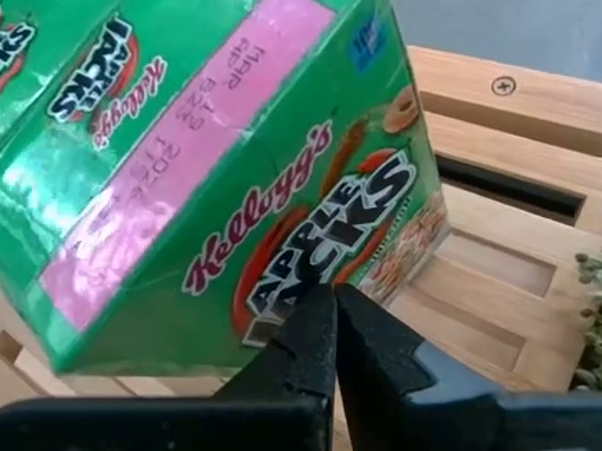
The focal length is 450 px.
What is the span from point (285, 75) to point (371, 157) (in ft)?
0.110

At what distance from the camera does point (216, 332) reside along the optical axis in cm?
9.2

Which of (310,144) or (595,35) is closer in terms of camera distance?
(310,144)

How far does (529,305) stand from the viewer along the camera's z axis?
151 millimetres

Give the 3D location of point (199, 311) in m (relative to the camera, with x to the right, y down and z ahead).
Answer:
(-0.019, 0.016, 0.084)

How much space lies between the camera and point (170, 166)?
0.226ft

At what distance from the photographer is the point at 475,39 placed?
1.318 m

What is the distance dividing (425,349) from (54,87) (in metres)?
0.077

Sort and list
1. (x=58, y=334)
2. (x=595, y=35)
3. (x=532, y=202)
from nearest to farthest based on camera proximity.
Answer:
1. (x=58, y=334)
2. (x=532, y=202)
3. (x=595, y=35)

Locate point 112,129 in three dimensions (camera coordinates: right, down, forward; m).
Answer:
(-0.031, -0.016, 0.073)

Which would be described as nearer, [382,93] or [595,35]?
[382,93]

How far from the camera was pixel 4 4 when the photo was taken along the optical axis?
8.5cm

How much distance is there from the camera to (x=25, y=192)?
0.073 metres

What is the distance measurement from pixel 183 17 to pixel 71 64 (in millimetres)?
22

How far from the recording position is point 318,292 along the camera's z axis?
0.098 metres

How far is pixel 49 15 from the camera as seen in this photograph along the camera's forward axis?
8.2cm

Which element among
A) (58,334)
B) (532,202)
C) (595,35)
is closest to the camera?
(58,334)

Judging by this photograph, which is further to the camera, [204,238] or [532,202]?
[532,202]

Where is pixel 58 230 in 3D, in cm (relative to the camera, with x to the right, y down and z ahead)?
(-3.9, 0.1, 7.1)

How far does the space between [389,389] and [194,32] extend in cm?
6.4

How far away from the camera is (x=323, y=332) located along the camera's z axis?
3.03 inches

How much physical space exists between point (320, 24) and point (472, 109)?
0.130 meters

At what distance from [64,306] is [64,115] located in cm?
3.2
